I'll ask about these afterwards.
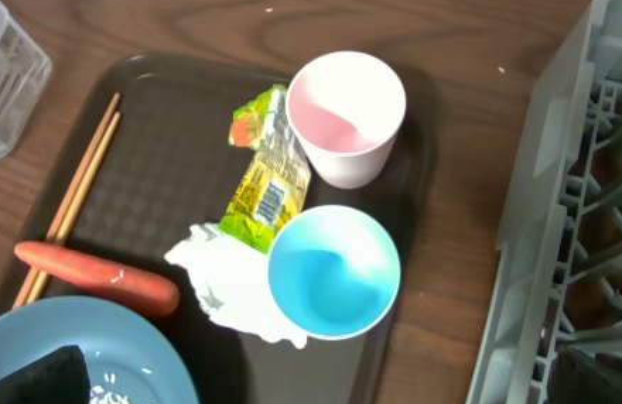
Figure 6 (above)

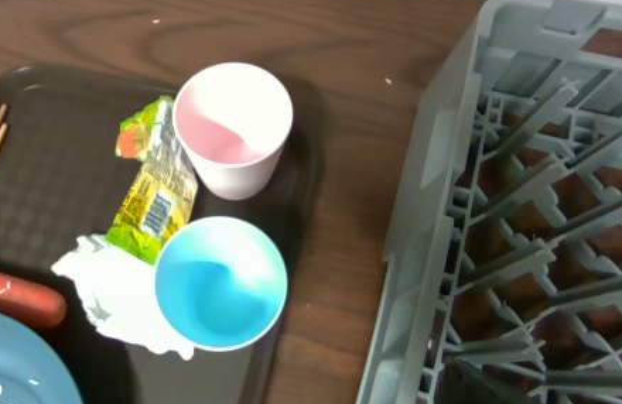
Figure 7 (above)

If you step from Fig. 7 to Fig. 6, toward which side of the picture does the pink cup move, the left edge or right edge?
Right edge.
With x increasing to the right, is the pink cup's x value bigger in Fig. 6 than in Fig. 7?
Yes.
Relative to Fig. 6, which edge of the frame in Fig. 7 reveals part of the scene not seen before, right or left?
Right.
